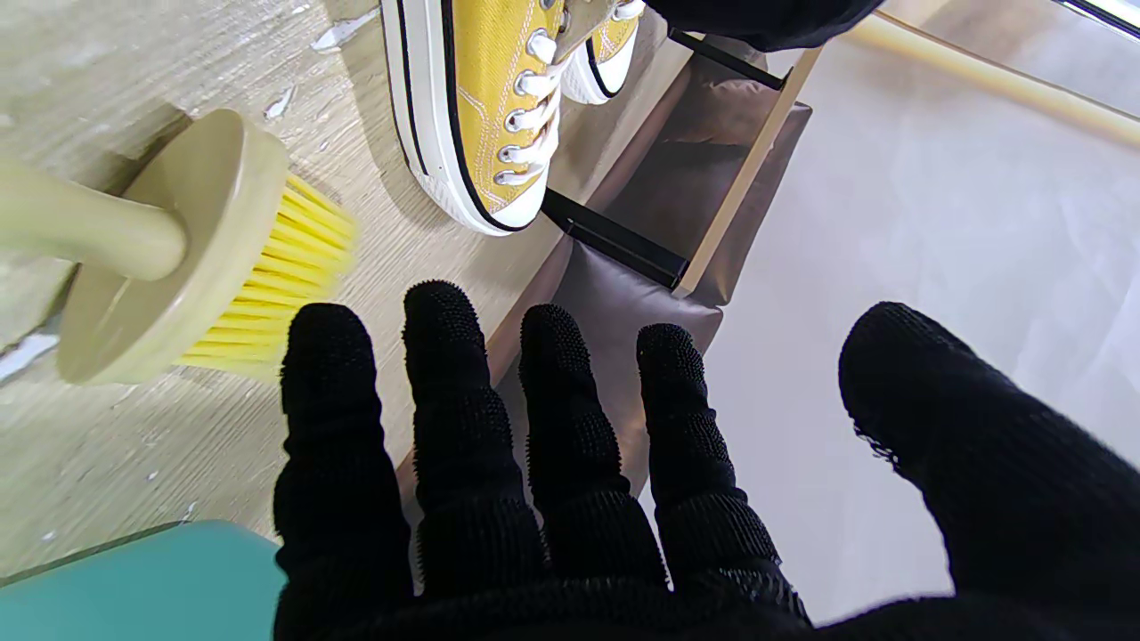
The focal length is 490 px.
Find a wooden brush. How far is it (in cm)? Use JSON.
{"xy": [178, 258], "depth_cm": 13.0}
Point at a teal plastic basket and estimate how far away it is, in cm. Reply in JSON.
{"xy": [134, 580], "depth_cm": 17.7}
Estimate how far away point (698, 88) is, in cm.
73.5
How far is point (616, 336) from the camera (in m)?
0.569
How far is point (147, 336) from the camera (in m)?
0.130
